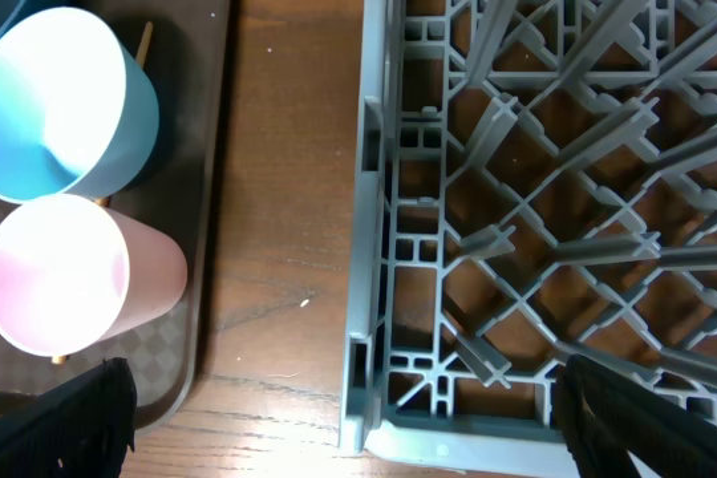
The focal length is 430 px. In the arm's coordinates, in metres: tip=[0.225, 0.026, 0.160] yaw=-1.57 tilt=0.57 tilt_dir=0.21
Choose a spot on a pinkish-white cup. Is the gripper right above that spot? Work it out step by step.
Pinkish-white cup: at (84, 276)
Spot straight below the gripper: (365, 349)
Error right in the picture ~ -0.170 m
Error up in the picture ~ 0.031 m
Picture right, in the arm's axes = (cos(yaw), sin(yaw)) = (cos(-1.57), sin(-1.57)) = (0.001, -1.000)
Picture up, in the arm's axes = (-sin(yaw), cos(yaw)) = (1.000, 0.001)
Move = error right * picture right + error up * picture up = -0.170 * (0.001, -1.000) + 0.031 * (1.000, 0.001) = (0.031, 0.170) m
Target = tip + move = (0.225, 0.026) + (0.031, 0.170) = (0.256, 0.196) m
Distance to move = sqrt(0.031**2 + 0.170**2) = 0.173 m
Lined up (within 0.02 m)? 0.173 >= 0.02, so no
